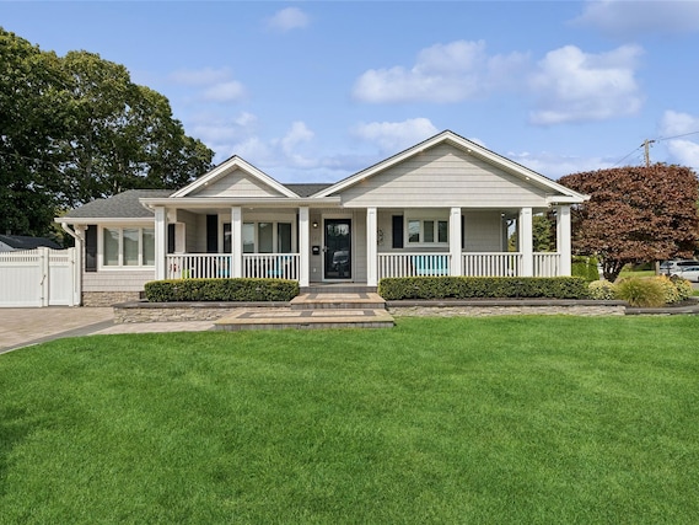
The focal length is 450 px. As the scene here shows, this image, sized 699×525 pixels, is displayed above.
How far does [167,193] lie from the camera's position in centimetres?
1648

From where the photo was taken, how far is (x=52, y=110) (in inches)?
989

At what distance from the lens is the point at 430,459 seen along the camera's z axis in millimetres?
3579

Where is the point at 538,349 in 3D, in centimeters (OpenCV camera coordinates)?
(303, 140, 723)

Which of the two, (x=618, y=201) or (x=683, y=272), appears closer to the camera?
(x=618, y=201)

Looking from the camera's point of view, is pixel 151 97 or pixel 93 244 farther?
pixel 151 97

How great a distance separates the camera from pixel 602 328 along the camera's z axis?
913cm

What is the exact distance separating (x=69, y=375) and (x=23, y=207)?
24.8 metres

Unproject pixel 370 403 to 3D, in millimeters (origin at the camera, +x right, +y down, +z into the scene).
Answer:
(223, 1514, 4808)

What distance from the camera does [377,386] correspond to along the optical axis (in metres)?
5.37

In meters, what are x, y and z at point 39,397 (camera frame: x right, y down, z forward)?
(-3.51, 1.53, 5.04)

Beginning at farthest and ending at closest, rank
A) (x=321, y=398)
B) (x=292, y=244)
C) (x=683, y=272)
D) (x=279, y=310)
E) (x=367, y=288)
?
(x=683, y=272) > (x=292, y=244) > (x=367, y=288) > (x=279, y=310) > (x=321, y=398)

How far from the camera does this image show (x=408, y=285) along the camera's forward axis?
1189 centimetres

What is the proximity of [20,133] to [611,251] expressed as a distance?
96.9 ft

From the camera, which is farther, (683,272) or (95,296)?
(683,272)

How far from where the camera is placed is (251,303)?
11.9m

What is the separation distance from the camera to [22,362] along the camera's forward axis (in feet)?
21.8

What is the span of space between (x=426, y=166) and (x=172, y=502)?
40.5ft

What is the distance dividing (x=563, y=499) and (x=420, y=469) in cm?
98

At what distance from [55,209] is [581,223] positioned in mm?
30039

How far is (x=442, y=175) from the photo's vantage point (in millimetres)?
13904

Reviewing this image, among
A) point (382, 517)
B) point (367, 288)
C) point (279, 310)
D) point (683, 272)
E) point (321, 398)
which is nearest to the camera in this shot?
point (382, 517)

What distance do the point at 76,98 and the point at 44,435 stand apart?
31468 mm
